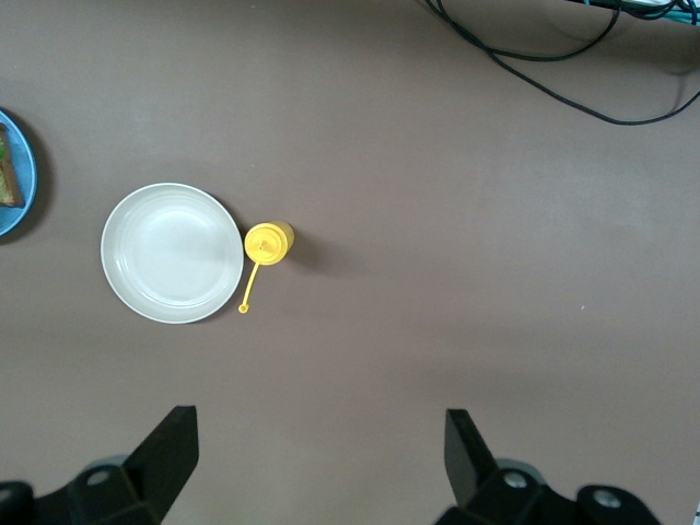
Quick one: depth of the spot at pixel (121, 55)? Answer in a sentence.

The camera sees the spot at pixel (121, 55) at a depth of 57.7 cm.

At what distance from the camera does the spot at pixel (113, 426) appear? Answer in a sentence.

Looking through the camera, the spot at pixel (113, 426) is about 64.5 cm away.

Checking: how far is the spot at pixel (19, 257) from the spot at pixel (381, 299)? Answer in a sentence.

The actual distance between the spot at pixel (19, 257) and the spot at pixel (381, 299) is close to 53.1 cm.

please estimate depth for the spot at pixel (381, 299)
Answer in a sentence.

The camera sees the spot at pixel (381, 299) at a depth of 62.7 cm.

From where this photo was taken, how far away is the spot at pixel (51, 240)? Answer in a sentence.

Looking through the camera, the spot at pixel (51, 240) is about 60.8 cm away.

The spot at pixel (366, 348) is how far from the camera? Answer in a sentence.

The camera's distance to the spot at pixel (366, 348) comes out to 63.7 cm.

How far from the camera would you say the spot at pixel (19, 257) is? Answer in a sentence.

The z-distance from the camera to the spot at pixel (19, 257) is 61.0 cm.

